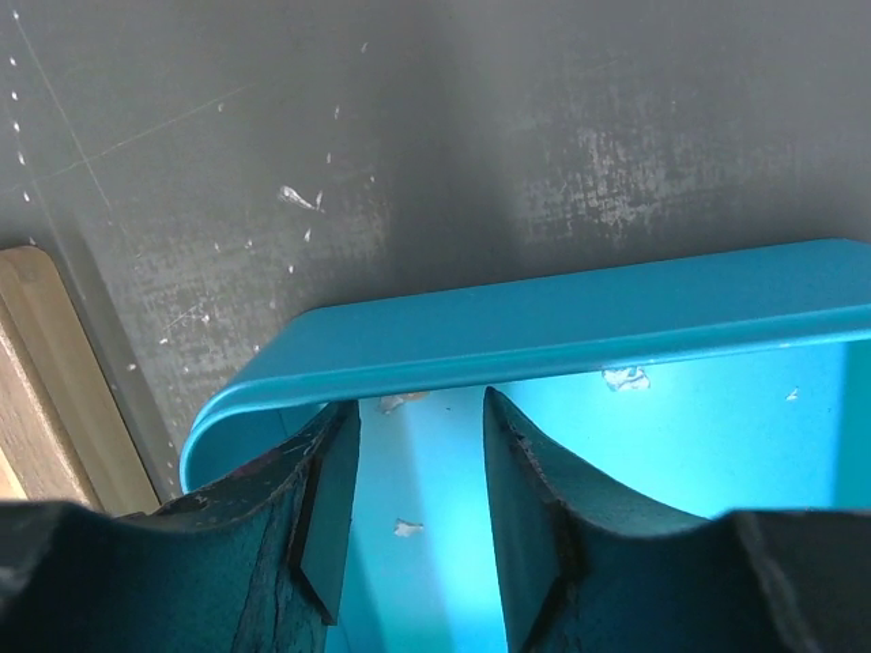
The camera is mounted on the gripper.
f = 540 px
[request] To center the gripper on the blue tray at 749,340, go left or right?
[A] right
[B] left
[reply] A
